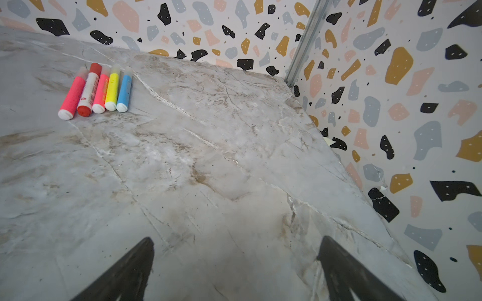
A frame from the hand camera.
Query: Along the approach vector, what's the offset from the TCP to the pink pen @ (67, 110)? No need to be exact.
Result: 18 cm
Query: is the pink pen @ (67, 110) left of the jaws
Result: Yes
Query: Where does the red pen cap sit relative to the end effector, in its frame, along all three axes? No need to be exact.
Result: Left: 27 cm, up: 7 cm and forward: 29 cm
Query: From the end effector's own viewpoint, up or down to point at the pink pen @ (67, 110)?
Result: Up
